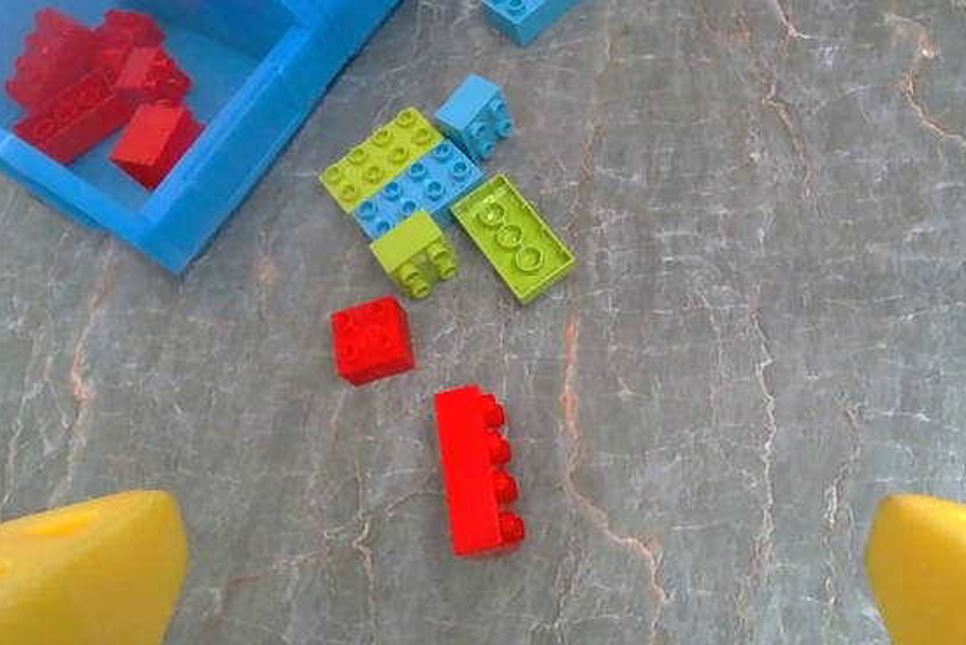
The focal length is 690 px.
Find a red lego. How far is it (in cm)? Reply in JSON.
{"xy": [476, 470], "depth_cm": 27.0}
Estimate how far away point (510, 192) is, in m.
0.350
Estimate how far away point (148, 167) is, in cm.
37.4
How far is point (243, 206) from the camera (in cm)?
39.0
